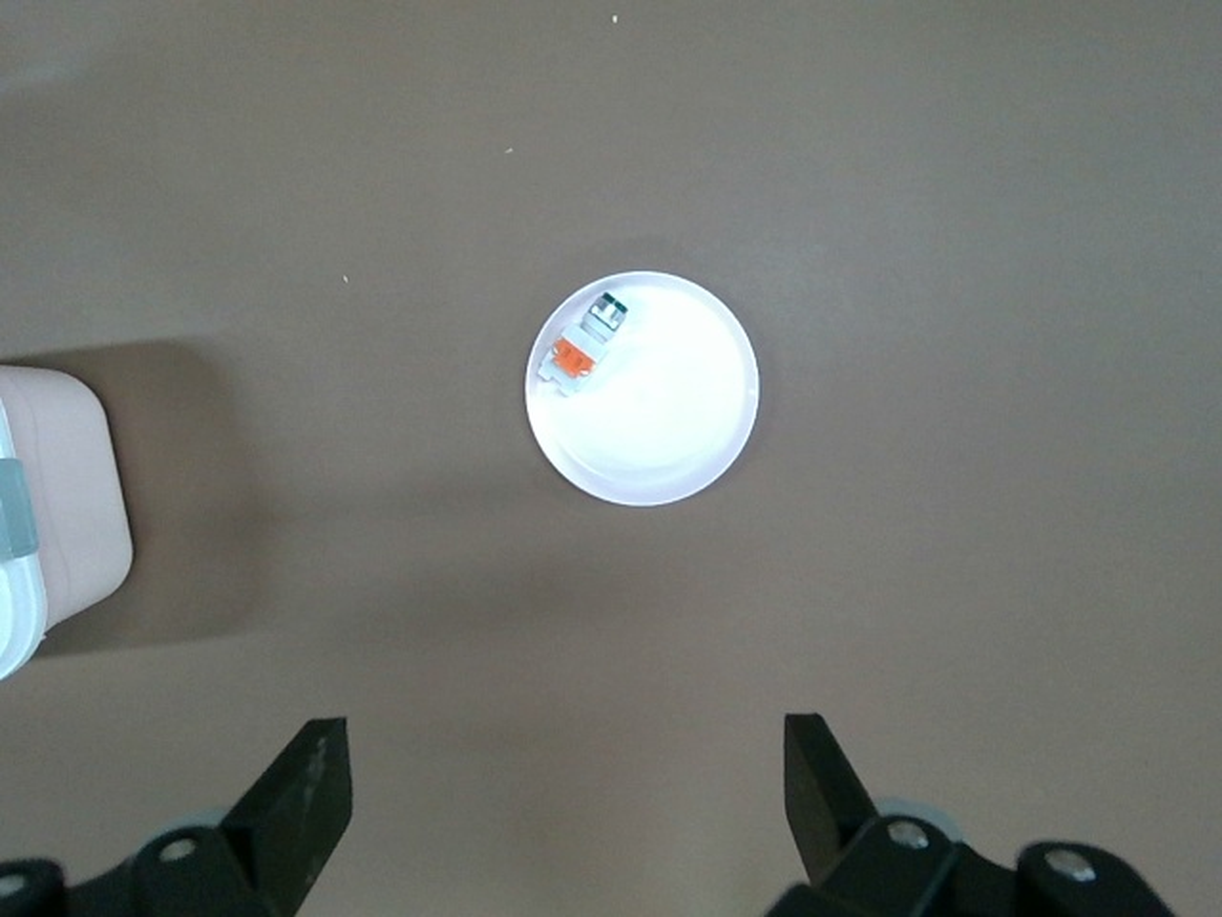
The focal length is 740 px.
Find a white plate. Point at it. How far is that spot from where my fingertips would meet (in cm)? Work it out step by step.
Where the fingertips would meet: at (566, 730), depth ≈ 16.4 cm
White plate: at (655, 428), depth ≈ 60.1 cm
Ahead = object depth − fingertip depth = 60.1 − 16.4 = 43.7 cm
Right of the fingertips ≈ 4.4 cm
Down from the fingertips ≈ -8.6 cm
Total distance = √(ahead² + right² + down²) = √(43.7² + 4.4² + (-8.6)²) = 44.8 cm
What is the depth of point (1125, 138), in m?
0.565
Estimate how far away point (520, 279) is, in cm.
59.5
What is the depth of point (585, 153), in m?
0.581
